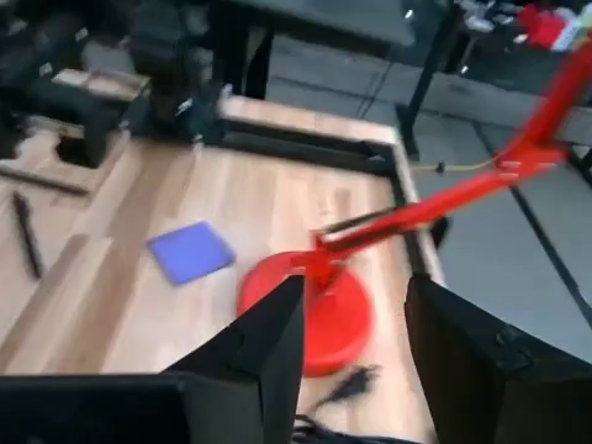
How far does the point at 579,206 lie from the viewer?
2.419 m

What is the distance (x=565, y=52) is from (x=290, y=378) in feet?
8.432

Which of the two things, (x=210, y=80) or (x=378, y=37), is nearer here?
(x=210, y=80)

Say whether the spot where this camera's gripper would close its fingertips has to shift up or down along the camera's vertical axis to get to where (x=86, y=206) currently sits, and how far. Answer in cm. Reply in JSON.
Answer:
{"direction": "up", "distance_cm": 3.7}

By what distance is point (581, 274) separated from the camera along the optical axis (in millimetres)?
1925

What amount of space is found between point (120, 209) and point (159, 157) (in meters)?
0.121

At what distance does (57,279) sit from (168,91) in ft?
1.006

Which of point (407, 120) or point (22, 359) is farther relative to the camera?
point (407, 120)

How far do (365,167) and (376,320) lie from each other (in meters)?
0.297

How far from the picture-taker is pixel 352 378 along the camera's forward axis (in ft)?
1.230

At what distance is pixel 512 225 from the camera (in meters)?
2.134

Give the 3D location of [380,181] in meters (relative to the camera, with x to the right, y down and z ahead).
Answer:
(0.142, -0.067, 0.662)

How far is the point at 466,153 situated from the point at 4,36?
2.753 m

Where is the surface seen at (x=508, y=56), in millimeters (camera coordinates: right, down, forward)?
(1932, -1508, 3481)

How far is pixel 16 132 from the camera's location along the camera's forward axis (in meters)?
0.279

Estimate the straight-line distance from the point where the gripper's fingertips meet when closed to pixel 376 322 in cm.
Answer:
36.2

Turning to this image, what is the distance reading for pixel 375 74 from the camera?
333.2 centimetres

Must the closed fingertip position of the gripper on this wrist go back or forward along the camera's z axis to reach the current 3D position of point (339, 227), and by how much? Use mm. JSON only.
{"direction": "forward", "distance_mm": 284}

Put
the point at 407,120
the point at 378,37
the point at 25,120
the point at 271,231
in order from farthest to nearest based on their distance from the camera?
the point at 407,120 → the point at 378,37 → the point at 271,231 → the point at 25,120

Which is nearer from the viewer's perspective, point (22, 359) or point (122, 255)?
point (22, 359)

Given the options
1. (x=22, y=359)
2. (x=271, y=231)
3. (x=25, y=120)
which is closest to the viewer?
(x=25, y=120)

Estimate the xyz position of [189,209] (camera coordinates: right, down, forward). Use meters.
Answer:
(-0.138, -0.017, 0.534)

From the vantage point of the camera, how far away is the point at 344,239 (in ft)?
1.256

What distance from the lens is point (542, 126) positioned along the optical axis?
0.312 m

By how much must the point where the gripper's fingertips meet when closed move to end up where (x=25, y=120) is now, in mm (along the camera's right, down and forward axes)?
(-199, -87, 171)

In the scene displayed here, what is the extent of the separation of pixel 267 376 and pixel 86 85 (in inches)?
29.90

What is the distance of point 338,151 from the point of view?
2.249 feet
